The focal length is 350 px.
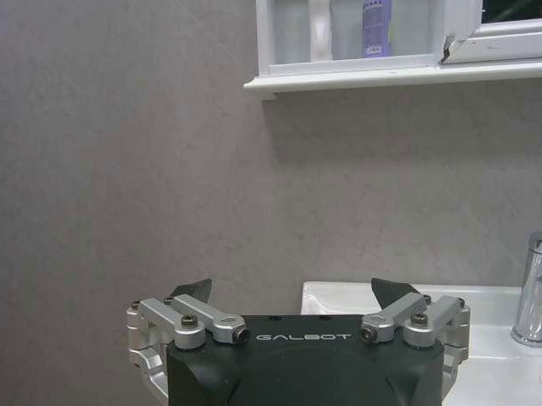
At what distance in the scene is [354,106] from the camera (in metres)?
0.625

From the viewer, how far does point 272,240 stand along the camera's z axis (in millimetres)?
700

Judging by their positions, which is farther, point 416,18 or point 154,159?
point 154,159

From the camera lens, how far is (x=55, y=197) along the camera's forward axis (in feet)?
2.544

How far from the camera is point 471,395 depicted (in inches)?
21.21

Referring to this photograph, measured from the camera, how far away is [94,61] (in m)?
0.703

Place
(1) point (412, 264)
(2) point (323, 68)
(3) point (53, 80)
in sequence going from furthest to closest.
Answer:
(3) point (53, 80) → (1) point (412, 264) → (2) point (323, 68)

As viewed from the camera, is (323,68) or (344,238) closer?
(323,68)

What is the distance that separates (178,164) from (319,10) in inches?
15.30

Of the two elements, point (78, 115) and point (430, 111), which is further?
point (78, 115)

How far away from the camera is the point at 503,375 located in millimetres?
534

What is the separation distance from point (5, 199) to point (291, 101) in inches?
27.70

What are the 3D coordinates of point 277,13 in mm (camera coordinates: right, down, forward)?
(12, -346, 622)

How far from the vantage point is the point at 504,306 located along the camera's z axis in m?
0.612

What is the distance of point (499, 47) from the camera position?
469mm

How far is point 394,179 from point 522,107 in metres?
0.241

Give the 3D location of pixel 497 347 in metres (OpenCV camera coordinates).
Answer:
(0.384, 0.245, 0.564)

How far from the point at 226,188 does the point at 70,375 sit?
0.654m

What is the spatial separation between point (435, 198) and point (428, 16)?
0.318m

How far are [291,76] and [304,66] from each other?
25 mm

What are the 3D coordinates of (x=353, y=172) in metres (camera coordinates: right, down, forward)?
(0.156, -0.059, 0.646)

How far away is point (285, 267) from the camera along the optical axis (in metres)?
0.706

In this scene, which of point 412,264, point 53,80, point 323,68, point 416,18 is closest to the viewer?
point 323,68
